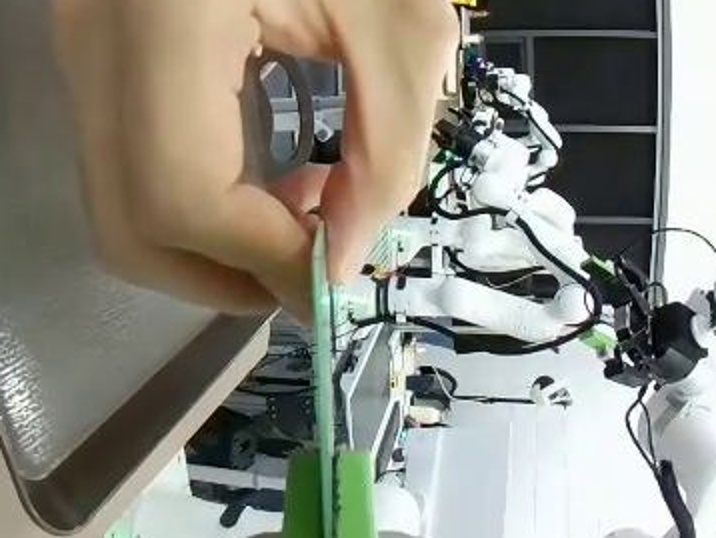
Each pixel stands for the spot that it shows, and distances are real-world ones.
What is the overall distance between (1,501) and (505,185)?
5.544ft

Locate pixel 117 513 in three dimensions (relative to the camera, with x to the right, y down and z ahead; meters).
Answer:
(-0.246, 0.251, 0.684)

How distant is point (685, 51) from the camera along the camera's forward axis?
491.4 cm

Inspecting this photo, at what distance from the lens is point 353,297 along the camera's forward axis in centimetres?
202.1

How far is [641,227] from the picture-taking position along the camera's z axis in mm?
5534

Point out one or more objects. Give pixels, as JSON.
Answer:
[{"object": "PCB", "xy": [323, 361]}]

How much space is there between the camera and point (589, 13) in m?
5.134

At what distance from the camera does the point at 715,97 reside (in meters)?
4.945

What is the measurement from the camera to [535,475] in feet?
12.871

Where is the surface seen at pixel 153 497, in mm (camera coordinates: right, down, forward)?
(-297, 333, 987)

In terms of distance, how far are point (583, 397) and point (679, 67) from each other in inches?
101.79

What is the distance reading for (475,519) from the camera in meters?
2.524

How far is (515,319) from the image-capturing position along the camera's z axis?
1.965 m

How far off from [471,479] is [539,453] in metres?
1.526
